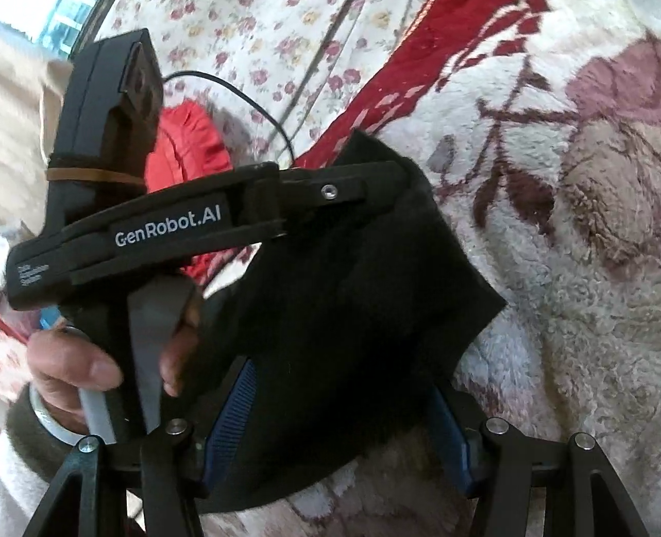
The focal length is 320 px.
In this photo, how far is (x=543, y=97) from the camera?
0.105m

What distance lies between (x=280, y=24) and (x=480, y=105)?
0.400 meters

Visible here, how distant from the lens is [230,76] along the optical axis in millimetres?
432

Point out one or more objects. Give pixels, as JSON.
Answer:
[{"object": "black pants", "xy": [353, 288]}]

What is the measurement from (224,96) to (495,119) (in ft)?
1.493

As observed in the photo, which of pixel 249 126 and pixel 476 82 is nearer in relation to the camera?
pixel 476 82

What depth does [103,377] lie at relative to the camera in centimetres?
9.1

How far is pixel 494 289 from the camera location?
105 mm

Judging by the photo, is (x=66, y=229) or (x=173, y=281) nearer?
(x=66, y=229)

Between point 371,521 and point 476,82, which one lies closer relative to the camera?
point 371,521

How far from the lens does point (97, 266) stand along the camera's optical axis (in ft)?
0.243

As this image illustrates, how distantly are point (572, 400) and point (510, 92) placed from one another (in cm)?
14.2

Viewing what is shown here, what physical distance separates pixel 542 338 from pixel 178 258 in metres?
0.114

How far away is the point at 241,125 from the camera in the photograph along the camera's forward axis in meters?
0.449

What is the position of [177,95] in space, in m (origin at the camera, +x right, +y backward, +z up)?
(-0.275, -0.463, 0.315)

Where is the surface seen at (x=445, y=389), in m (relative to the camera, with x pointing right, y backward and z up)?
(0.037, -0.091, -0.038)

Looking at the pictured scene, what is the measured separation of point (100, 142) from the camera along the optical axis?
8.2 cm

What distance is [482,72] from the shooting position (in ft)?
0.501
